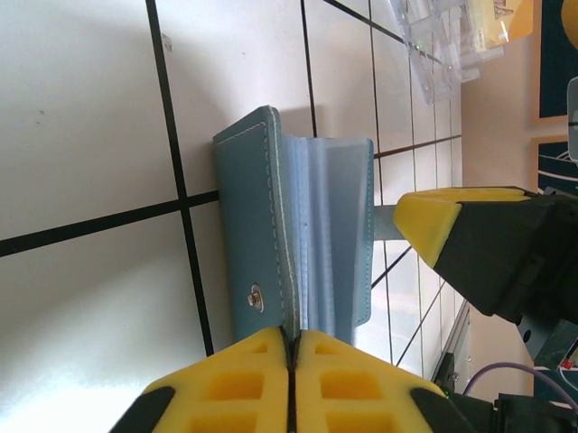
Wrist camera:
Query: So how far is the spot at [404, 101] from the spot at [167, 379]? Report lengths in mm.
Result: about 334 mm
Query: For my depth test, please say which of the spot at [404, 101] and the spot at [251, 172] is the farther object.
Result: the spot at [404, 101]
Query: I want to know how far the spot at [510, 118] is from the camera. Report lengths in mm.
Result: about 610 mm
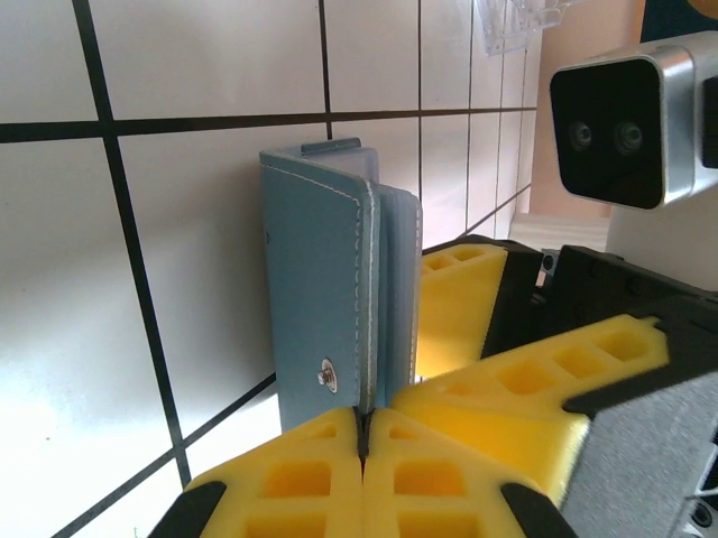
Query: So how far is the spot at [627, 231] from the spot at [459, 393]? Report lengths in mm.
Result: about 98 mm
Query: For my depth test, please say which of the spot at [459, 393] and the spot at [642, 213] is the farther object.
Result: the spot at [642, 213]
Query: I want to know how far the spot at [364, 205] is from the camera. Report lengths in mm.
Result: about 77 mm
